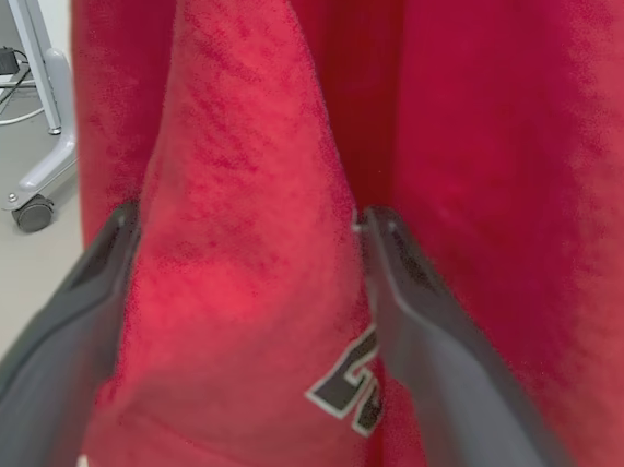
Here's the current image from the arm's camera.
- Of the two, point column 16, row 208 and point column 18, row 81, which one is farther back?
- Point column 18, row 81.
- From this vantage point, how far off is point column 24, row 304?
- Around 73 centimetres.
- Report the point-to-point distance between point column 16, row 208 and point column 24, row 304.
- Around 17 centimetres.
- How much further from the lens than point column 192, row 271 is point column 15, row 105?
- Around 104 centimetres.
